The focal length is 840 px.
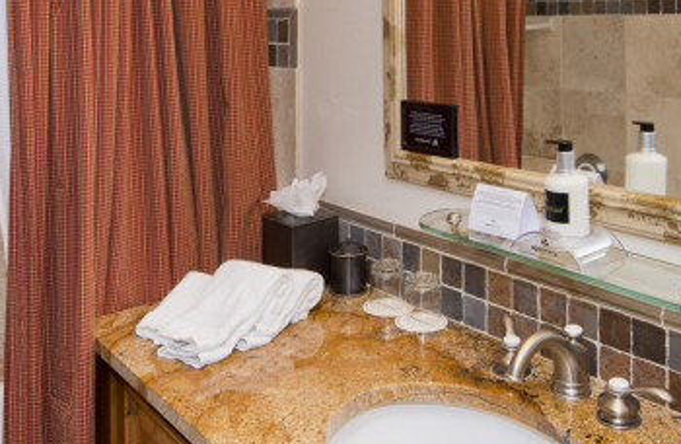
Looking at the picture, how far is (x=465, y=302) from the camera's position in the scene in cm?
163

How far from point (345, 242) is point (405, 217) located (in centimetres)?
19

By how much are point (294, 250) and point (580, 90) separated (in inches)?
26.2

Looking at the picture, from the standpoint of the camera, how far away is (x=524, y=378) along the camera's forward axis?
1.31 meters

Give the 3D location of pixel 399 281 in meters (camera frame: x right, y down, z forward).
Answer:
(0.12, 0.12, 1.75)

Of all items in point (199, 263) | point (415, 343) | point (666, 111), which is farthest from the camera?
point (199, 263)

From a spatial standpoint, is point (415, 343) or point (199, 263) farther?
point (199, 263)

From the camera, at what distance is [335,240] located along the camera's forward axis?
72.2 inches

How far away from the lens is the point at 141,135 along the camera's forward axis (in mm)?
1753

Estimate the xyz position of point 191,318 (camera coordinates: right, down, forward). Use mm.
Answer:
(-282, 181, 1572)

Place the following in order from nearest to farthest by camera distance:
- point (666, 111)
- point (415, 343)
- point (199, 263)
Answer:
point (666, 111) → point (415, 343) → point (199, 263)

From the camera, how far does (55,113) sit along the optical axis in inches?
63.6

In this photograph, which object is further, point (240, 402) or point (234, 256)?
point (234, 256)

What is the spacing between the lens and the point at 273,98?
2.03 m

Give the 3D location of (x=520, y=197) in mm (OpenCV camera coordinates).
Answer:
(284, -40, 1380)

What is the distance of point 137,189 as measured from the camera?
5.73 feet

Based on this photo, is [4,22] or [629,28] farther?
[4,22]

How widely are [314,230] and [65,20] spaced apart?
26.0 inches

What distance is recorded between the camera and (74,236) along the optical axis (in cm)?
162

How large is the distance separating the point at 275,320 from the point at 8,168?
1.99 feet

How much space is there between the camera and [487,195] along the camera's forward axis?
1.42 meters

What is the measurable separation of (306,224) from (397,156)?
0.78 ft

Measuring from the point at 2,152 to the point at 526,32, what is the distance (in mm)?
1009
